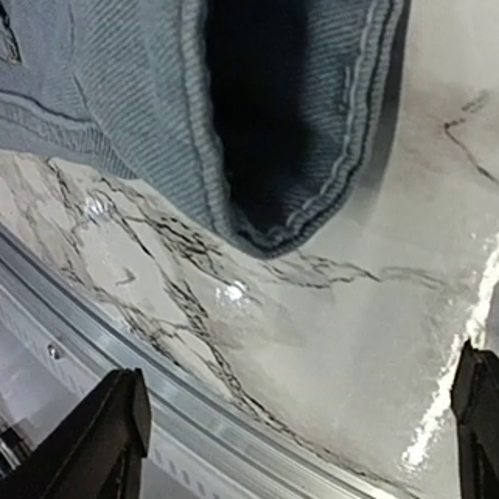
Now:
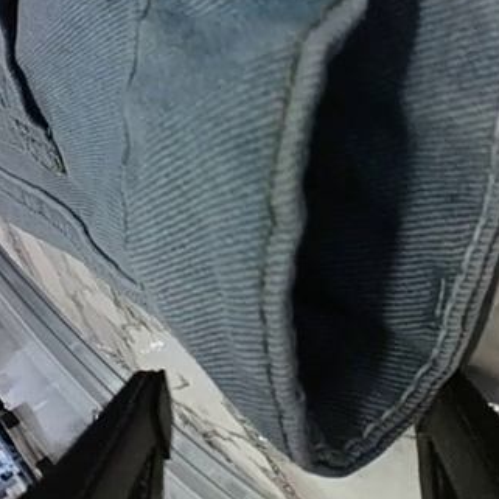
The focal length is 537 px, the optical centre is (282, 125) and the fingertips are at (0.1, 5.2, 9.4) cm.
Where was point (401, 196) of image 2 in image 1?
out of view
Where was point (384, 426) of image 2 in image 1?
[306, 214]
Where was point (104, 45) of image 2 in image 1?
out of view
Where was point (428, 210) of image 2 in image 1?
[328, 3]
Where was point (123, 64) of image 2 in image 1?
out of view
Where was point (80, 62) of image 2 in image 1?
out of view
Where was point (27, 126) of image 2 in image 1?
out of view
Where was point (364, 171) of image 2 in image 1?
out of view
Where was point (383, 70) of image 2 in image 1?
out of view
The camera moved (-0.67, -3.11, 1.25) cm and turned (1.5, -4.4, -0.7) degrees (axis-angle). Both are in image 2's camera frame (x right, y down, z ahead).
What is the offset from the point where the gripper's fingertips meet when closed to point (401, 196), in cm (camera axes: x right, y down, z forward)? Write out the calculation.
Same point in image 1: out of view, so can't triangulate
Depth by eye: about 7.9 cm
Right of the camera = (x - centre x) * depth / focal length = (401 - 282) * 7.9 / 537 = 1.8 cm
Down from the camera = (y - centre y) * depth / focal length = (196 - 125) * 7.9 / 537 = 1.0 cm
From the fingertips = (right, down, depth) - fingertips = (1.8, 1.0, 7.9) - (0.1, 5.2, 9.4) = (1.7, -4.2, -1.5) cm
Would the fingertips close on that exact spot? no
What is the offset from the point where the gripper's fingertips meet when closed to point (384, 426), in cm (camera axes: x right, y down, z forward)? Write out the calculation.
Same point in image 1: (306, 214)
Lens distortion: too large to triangulate
Depth by eye: about 7.7 cm
Right of the camera: about 1.7 cm
Down from the camera: about 4.9 cm
From the fingertips = (right, down, depth) - fingertips = (1.7, 4.9, 7.7) - (0.1, 5.2, 9.4) = (1.6, -0.3, -1.7) cm
Would the fingertips close on that exact spot? yes
